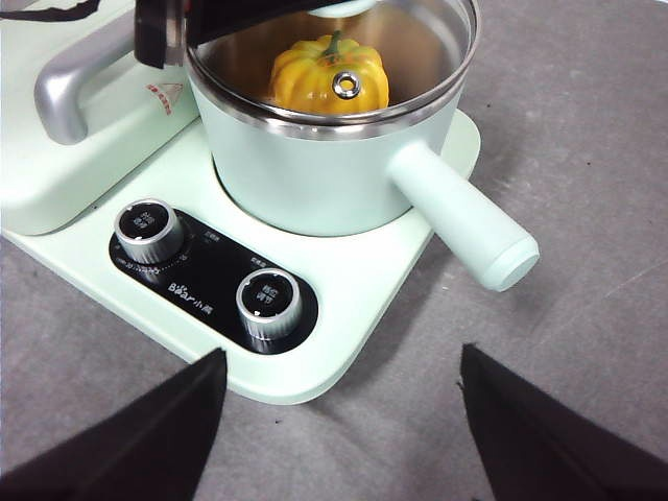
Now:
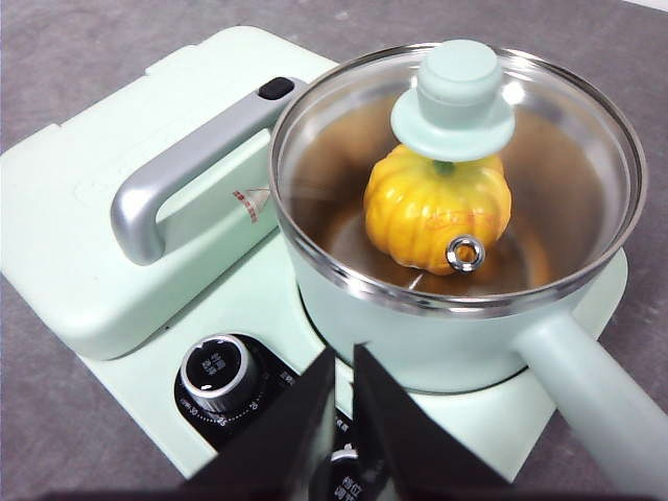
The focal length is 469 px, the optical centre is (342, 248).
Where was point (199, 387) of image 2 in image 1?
[133, 238]
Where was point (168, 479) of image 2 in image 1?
[109, 345]
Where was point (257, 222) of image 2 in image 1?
[171, 114]
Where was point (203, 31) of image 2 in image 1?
out of view
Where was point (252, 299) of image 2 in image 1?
[173, 180]
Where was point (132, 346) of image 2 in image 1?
[63, 221]
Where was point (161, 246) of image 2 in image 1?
[83, 129]
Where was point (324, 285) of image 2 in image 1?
[235, 132]
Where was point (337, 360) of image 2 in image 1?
[253, 220]
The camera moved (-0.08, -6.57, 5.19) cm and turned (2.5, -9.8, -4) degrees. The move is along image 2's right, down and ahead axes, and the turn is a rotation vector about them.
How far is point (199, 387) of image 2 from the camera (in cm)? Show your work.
In image 1: (133, 238)
Lens distortion: small
With the camera's turn undone = (133, 238) rotated by (-2.5, 9.8, 4) degrees = (224, 247)
Shift in y = 247 - 387 = -140 px
Pixels from centre = 247 - 248 = -1 px
Depth = (focal length × move down - pixels from centre × move ahead) / shift = (469 × (-6.57) - (-1) × 5.19) / (-140) = (-3081.33 - (-5.19)) / (-140) = -3076.14 / (-140) = 22.0 cm
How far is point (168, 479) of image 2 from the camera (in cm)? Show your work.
In image 1: (109, 345)
Lens distortion: small
With the camera's turn undone = (109, 345) rotated by (-2.5, 9.8, 4) degrees = (194, 346)
Shift in y = 346 - 479 = -133 px
Pixels from centre = 346 - 248 = 98 px
Depth = (focal length × move down - pixels from centre × move ahead) / shift = (469 × (-6.57) - 98 × 5.19) / (-133) = (-3081.33 - 508.62) / (-133) = -3589.95 / (-133) = 27.0 cm
